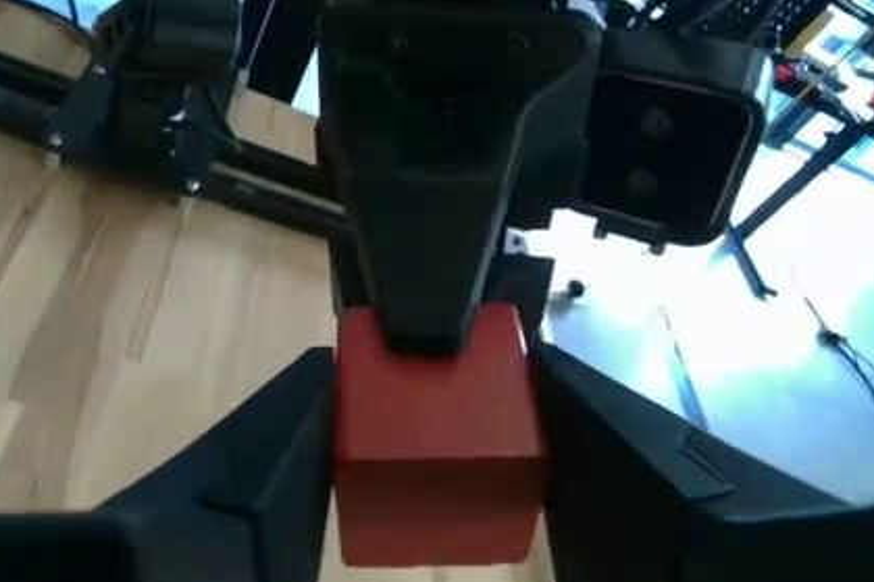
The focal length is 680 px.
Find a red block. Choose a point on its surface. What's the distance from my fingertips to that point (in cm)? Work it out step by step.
Where the fingertips would meet: pixel (437, 374), depth ≈ 10.9 cm
Red block: pixel (438, 445), depth ≈ 9.1 cm
Forward = object depth - fingertip depth = 9.1 - 10.9 = -1.8 cm
Right of the fingertips ≈ -0.2 cm
Down from the fingertips ≈ 0.7 cm
Distance = √(forward² + right² + down²) = √((-1.8)² + (-0.2)² + 0.7²) = 1.9 cm
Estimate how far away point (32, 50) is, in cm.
60.5
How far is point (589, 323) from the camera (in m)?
2.309
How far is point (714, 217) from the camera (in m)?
0.224
